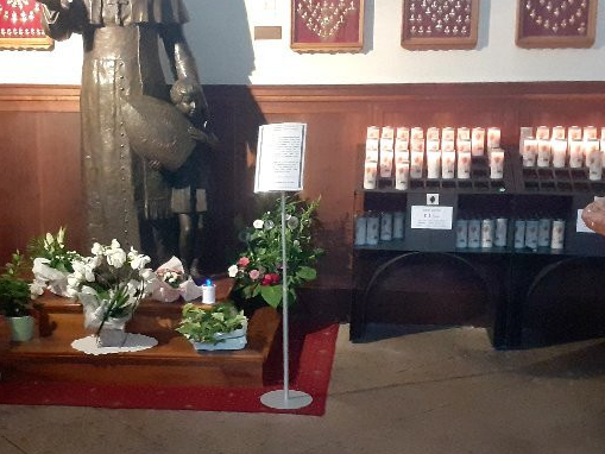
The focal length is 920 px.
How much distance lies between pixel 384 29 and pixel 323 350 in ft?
6.27

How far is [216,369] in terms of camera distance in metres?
4.42

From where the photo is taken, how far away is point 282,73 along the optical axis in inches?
218

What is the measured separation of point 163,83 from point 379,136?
4.07 ft

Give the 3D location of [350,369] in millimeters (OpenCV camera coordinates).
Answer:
(243, 737, 4785)

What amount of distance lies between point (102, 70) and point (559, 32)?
259cm

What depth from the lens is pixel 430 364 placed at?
4.91 meters

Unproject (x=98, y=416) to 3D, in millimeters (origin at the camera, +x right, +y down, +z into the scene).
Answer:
(-922, 856, 4075)

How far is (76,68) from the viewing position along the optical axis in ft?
18.4

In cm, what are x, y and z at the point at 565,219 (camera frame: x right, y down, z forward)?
(139, -4, 503)

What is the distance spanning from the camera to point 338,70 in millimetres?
5510

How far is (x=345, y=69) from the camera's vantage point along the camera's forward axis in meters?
5.51

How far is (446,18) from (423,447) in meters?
2.65

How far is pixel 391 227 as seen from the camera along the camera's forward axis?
5.18 metres

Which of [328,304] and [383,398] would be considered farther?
[328,304]

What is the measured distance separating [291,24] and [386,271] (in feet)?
5.11

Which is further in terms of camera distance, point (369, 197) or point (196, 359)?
point (369, 197)

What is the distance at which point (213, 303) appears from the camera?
15.6 ft

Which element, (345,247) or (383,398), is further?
(345,247)

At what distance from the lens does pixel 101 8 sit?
4.79m

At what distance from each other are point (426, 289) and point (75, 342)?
2.14 meters
